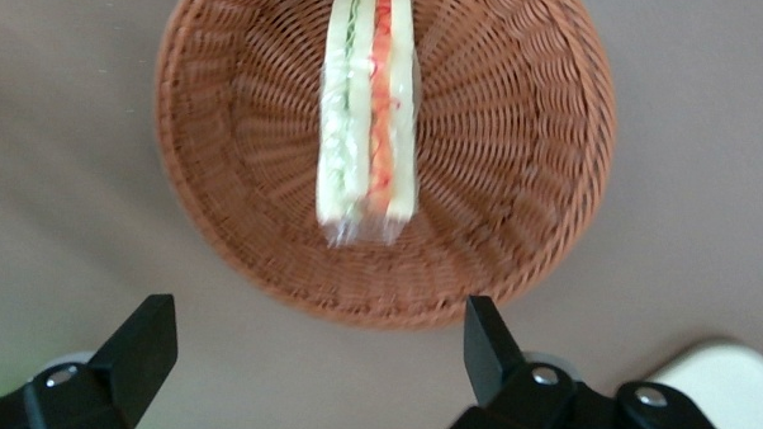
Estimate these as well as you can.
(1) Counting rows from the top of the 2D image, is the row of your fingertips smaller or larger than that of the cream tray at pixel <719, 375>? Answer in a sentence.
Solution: The row number is smaller for the fingertips.
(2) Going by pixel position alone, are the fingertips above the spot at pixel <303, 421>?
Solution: Yes.
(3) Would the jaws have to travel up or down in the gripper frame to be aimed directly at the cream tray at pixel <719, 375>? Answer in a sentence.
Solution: In the gripper frame, pointing straight at the cream tray at pixel <719, 375> requires the gripper to move down.
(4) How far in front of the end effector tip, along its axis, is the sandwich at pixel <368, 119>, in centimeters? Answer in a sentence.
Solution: Ignoring sideways offset, the sandwich at pixel <368, 119> is ahead of the fingertips along the approach axis by 10.6 cm.
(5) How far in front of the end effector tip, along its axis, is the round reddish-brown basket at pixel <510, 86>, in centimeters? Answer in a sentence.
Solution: Ignoring sideways offset, the round reddish-brown basket at pixel <510, 86> is ahead of the fingertips along the approach axis by 17.8 cm.
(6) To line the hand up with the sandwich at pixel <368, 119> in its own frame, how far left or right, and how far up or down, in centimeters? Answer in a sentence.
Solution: The sideways and vertical offset from the gripper's axis to the sandwich at pixel <368, 119> is 1.7 cm right and 4.9 cm up.
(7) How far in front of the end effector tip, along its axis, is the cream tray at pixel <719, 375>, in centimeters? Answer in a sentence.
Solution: Ignoring sideways offset, the cream tray at pixel <719, 375> is ahead of the fingertips along the approach axis by 20.5 cm.
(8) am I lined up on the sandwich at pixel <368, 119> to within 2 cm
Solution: no
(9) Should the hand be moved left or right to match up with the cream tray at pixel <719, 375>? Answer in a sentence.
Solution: To bring the tool in line with the cream tray at pixel <719, 375>, nudge it right.
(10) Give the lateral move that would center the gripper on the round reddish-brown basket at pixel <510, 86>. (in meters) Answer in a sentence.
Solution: Laterally, the round reddish-brown basket at pixel <510, 86> lies away from the gripper tips by 0.113 m right.
